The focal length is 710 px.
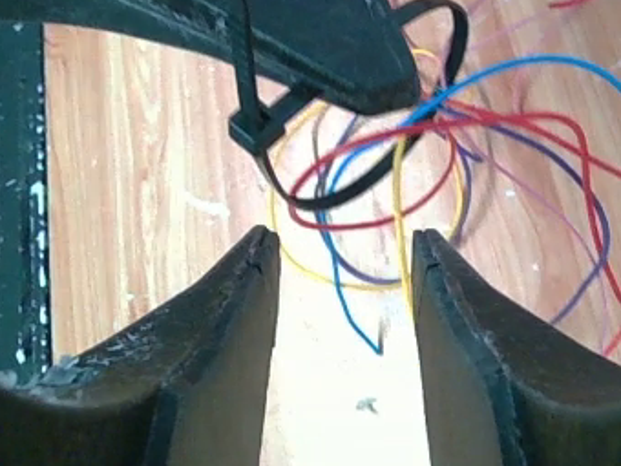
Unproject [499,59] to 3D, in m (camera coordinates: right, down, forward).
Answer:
(0.077, -0.070, 0.278)

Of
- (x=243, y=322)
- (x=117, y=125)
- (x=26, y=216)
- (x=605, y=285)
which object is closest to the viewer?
(x=243, y=322)

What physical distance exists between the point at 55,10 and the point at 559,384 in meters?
0.129

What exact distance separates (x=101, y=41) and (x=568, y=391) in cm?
39.6

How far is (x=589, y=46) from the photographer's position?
25.9cm

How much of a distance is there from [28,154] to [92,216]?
0.252ft

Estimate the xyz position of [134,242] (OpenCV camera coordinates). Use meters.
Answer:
(-0.090, 0.004, 0.373)

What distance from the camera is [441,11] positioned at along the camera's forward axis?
0.295 metres

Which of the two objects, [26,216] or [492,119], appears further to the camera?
[26,216]

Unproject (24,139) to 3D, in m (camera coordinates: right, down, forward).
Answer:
(-0.174, -0.057, 0.439)

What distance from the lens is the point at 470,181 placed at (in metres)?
0.279

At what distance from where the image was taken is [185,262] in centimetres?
35.2

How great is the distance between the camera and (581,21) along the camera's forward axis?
26.2 centimetres

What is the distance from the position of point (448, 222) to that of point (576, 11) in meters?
0.096

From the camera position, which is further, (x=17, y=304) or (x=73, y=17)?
(x=17, y=304)

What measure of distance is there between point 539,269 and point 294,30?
0.168 metres

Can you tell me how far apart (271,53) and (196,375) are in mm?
69

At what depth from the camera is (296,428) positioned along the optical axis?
0.306 metres

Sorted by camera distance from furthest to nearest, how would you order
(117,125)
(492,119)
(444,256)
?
(117,125) → (492,119) → (444,256)

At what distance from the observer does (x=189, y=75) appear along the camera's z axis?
1.215 feet

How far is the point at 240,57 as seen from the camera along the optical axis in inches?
5.22

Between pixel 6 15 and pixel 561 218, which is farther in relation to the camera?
pixel 561 218

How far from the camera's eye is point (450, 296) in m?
0.105
